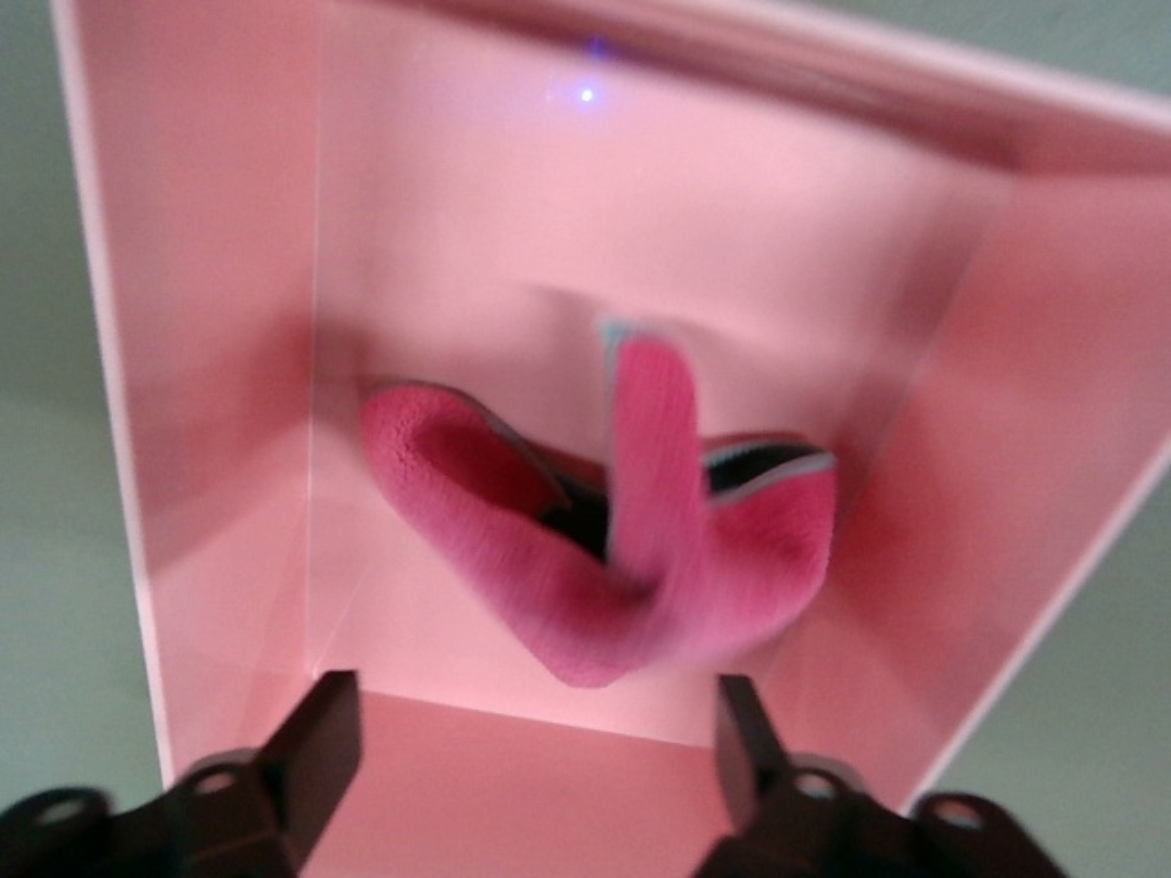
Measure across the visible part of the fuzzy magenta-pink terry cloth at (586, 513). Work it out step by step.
Actual size ≈ 15.0 cm
Opposite edges: (438, 549), (829, 455)
Size in the image = √((829 - 438)² + (549 - 455)²) = 402 px
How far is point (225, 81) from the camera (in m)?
0.172
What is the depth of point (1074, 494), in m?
0.178
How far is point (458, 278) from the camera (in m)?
0.249
